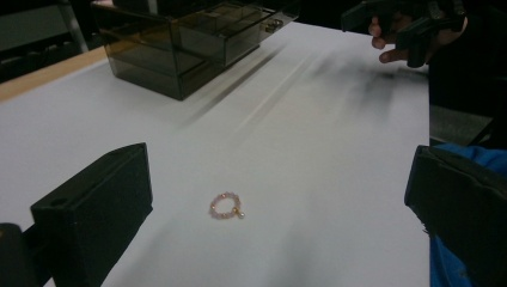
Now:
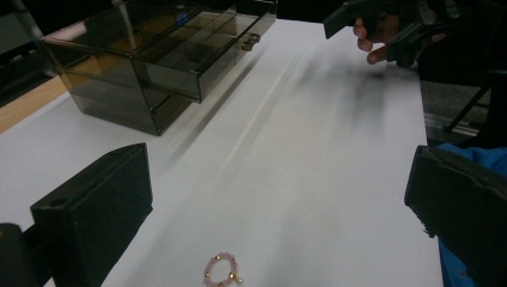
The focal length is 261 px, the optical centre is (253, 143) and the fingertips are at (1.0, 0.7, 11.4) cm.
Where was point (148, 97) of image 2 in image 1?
[178, 62]
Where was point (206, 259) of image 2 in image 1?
[213, 195]
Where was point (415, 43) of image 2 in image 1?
[422, 35]
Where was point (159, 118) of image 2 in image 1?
[184, 85]
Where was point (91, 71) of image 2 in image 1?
[131, 35]
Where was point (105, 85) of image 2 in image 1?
[141, 50]
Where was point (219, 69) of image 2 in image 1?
[243, 47]
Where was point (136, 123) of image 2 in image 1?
[163, 88]
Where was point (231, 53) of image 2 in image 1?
[256, 31]
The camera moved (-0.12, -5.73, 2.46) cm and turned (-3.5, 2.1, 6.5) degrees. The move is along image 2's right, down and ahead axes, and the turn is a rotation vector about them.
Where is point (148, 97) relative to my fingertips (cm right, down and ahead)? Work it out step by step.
Same point in image 1: (178, 62)
Lens distortion: small
Without the rotation = (178, 62) rotated by (3.5, -2.1, -6.5) degrees = (156, 53)
Shift in y = 53 - 97 = -44 px
Pixels from centre = 53 - 143 = -90 px
Depth = (focal length * move down - pixels from centre * move ahead) / shift = (261 * (-5.73) - (-90) * 2.46) / (-44) = (-1495.53 - (-221.4)) / (-44) = -1274.13 / (-44) = 29.0 cm
Right of the camera = (x - centre x) * depth / focal length = (148 - 253) * 29.0 / 261 = -11.7 cm
Down from the camera = (y - centre y) * depth / focal length = (97 - 143) * 29.0 / 261 = -5.1 cm
Offset = (right, down, depth) - fingertips = (-11.7, -5.1, 29.0) - (1.0, 0.7, 11.4) = (-12.7, -5.8, 17.6) cm
Would closing now pinch that exact spot? no
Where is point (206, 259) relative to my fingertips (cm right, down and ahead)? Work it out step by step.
Same point in image 1: (213, 195)
Lens distortion: small
Without the rotation = (213, 195) rotated by (3.5, -2.1, -6.5) degrees = (209, 184)
Shift in y = 184 - 259 = -75 px
Pixels from centre = 184 - 143 = 41 px
Depth = (focal length * move down - pixels from centre * move ahead) / shift = (261 * (-5.73) - 41 * 2.46) / (-75) = (-1495.53 - 100.86) / (-75) = -1596.39 / (-75) = 21.3 cm
Right of the camera = (x - centre x) * depth / focal length = (206 - 253) * 21.3 / 261 = -3.8 cm
Down from the camera = (y - centre y) * depth / focal length = (259 - 143) * 21.3 / 261 = 9.5 cm
Offset = (right, down, depth) - fingertips = (-3.8, 9.5, 21.3) - (1.0, 0.7, 11.4) = (-4.8, 8.8, 9.9) cm
Would closing now pinch that exact spot? no
